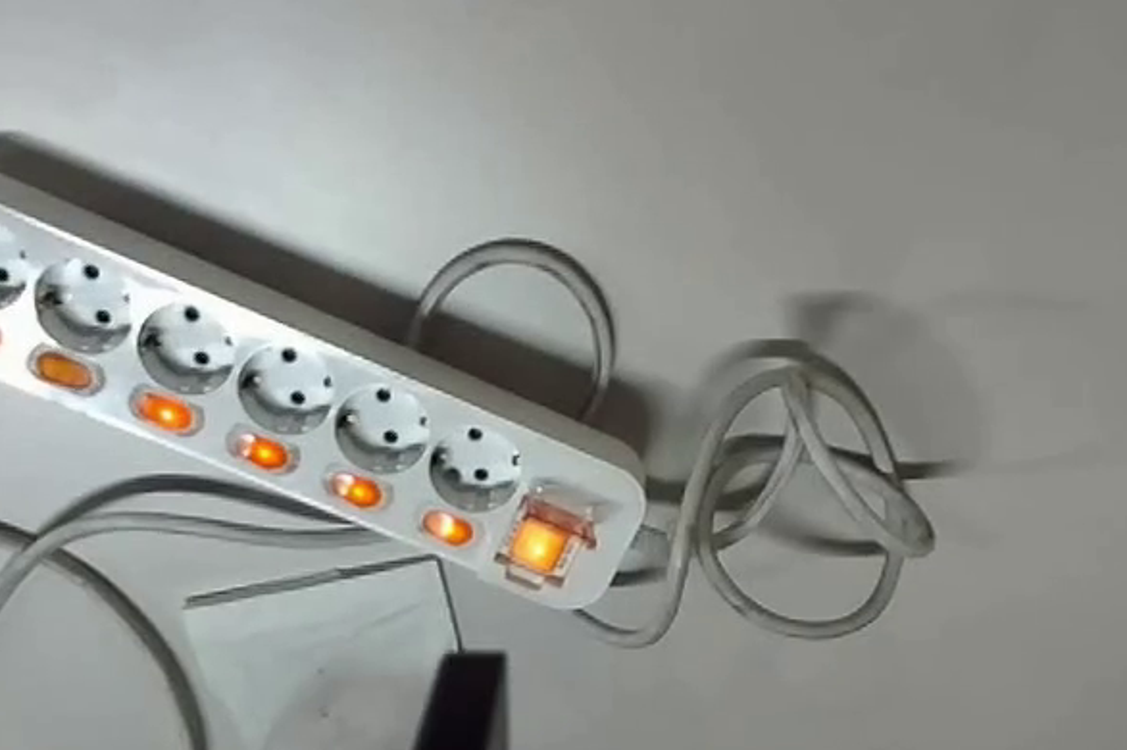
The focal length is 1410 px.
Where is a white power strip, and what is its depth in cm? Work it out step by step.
Pixel: (70, 308)
Edges: (229, 473), (301, 303)
Apparent size = sqrt((301 - 229)**2 + (473 - 303)**2) = 185 px
Actual size ~ 7.8 cm
Depth = focal length * actual size / apparent size = 1410 * 7.8 / 185 = 59.4 cm
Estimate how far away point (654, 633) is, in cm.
65.8
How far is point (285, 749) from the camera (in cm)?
70.8
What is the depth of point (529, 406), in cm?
60.9
